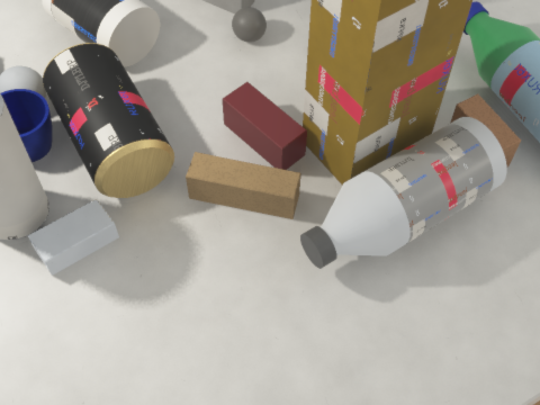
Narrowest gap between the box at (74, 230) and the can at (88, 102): 0.2 in
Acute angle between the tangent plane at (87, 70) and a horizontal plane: 0 degrees
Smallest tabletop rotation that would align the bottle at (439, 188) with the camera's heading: 56 degrees
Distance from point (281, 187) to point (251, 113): 3.0 in
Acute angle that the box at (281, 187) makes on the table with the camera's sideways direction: 13 degrees
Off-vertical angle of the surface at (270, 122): 90 degrees
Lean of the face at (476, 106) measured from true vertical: 90 degrees
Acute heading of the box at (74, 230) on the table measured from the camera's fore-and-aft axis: 54 degrees
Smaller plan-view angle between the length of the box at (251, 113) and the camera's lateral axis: 46 degrees
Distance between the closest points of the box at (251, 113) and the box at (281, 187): 0.7 in
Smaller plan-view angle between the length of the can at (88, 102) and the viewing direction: 29 degrees
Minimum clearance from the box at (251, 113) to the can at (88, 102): 2.3 in
